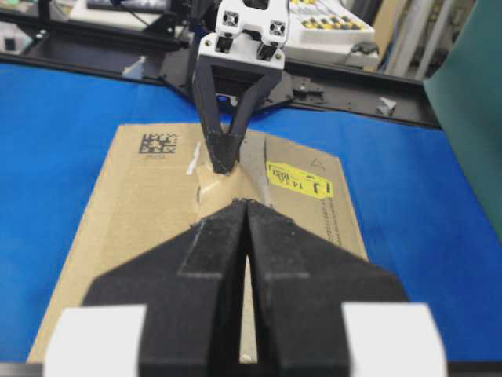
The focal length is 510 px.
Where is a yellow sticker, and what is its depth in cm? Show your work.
Position in the image: (285, 176)
Edge pixels: (266, 170), (331, 191)
Size in the image = √((331 − 266)² + (191 − 170)²) = 68 px
Real size ≈ 6.1 cm
Distance from the camera = focal length × real size / size in the image = 510 × 6.1 / 68 = 45.8 cm
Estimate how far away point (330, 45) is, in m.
1.150
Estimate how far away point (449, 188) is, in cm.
68.5
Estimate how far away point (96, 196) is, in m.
0.370
